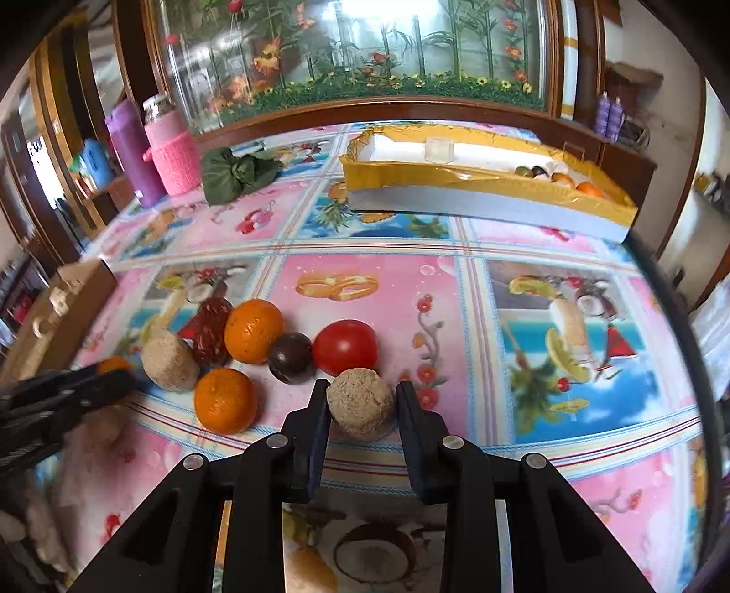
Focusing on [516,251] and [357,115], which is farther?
[357,115]

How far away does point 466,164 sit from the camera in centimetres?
29.2

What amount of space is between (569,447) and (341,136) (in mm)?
472

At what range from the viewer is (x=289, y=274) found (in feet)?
0.64

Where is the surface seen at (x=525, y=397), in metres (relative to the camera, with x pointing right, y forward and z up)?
(0.083, 0.120, -0.042)

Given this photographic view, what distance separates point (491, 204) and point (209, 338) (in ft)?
0.75

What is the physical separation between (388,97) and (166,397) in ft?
3.99

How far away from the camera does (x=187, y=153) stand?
1.084 ft

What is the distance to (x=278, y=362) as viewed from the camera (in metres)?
0.13

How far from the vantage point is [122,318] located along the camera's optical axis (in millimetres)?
193

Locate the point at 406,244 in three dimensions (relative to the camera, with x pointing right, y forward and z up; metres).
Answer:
(0.034, 0.203, 0.052)

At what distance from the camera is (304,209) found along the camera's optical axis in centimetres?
25.4

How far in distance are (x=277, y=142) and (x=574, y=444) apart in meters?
0.55

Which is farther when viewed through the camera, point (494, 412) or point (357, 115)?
point (357, 115)

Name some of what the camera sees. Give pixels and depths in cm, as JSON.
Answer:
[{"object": "dried red date", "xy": [211, 330], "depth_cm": 14.3}, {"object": "brown rough round fruit", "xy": [361, 403], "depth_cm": 10.2}, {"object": "red tomato", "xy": [346, 348], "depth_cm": 12.3}, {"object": "dark plum", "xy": [291, 357], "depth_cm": 12.7}, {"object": "yellow-lined tray", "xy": [484, 201], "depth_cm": 20.1}]

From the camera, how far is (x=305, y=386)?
0.14m

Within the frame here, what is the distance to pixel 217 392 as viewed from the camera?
0.371ft

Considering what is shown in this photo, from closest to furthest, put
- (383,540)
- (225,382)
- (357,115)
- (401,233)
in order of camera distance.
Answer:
(383,540) < (225,382) < (401,233) < (357,115)
